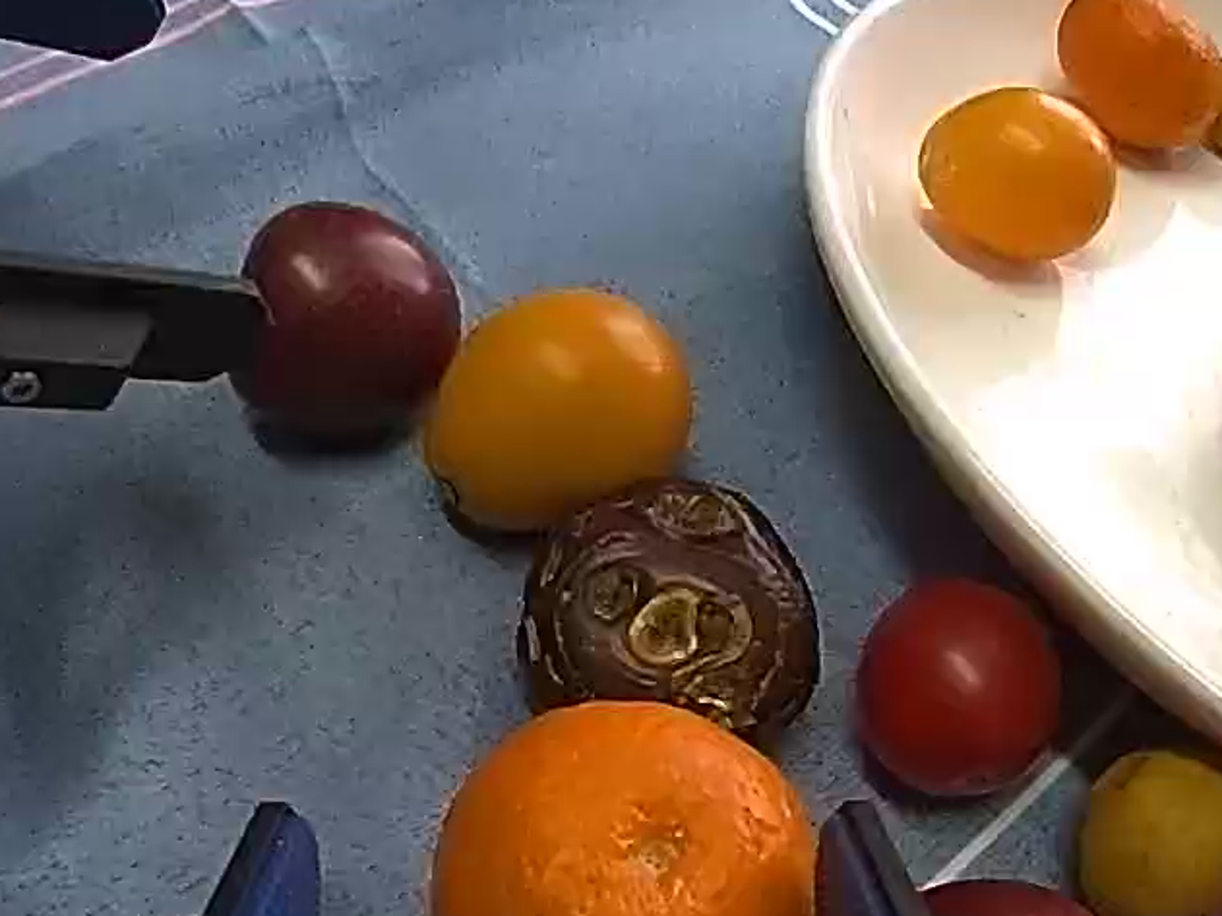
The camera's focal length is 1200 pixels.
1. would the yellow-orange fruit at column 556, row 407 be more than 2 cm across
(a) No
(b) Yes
b
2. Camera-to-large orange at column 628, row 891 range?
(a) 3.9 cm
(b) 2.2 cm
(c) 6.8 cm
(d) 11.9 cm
d
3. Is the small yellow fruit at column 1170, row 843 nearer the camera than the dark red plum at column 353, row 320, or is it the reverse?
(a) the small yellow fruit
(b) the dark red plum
a
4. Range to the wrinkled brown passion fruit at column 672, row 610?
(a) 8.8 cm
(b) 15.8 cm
b
